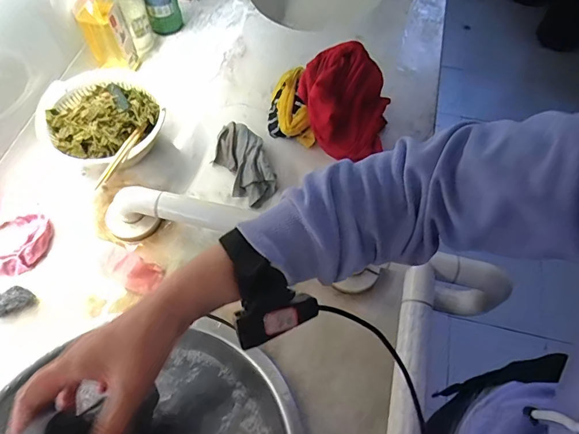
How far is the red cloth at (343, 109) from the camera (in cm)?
62.1
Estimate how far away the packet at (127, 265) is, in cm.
55.7
